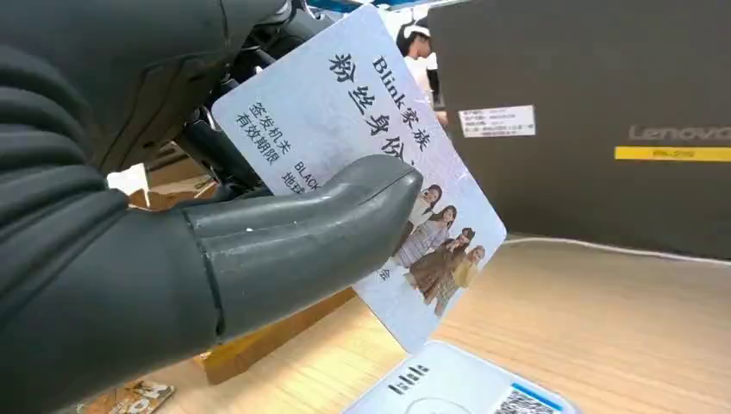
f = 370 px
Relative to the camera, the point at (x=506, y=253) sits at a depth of 35.4 centimetres.
